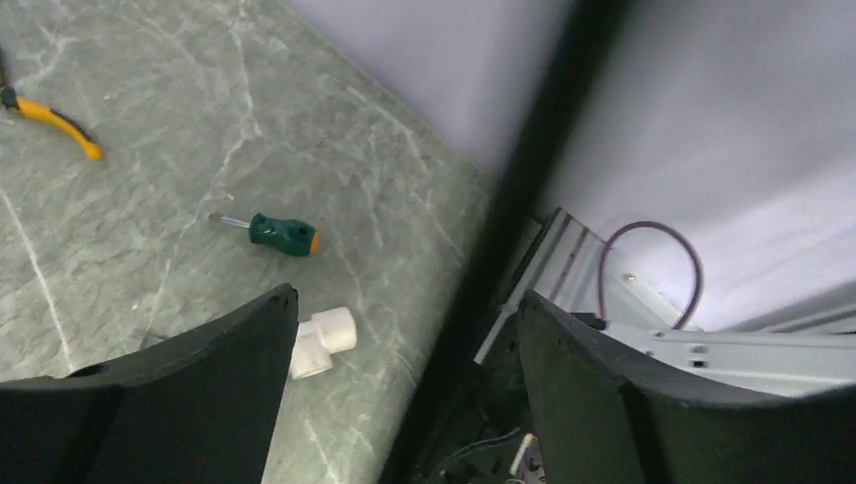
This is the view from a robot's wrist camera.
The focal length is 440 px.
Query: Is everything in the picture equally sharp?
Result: No, the dark diagonal bar is noticeably blurred, while the tools and surface are clearer.
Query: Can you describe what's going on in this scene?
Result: Two dark gripper fingers reach in from the bottom over a grey-green marble-look surface where a few tools and a white pipe-like fitting lie. A dark bar cuts diagonally across the view. To the right are a pale wall or panel, some metal framing and a looped cable.
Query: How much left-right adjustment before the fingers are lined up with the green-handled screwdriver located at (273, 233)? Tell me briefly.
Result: Maybe 136mm to the left.
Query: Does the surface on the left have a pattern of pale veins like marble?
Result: Yes, it does.
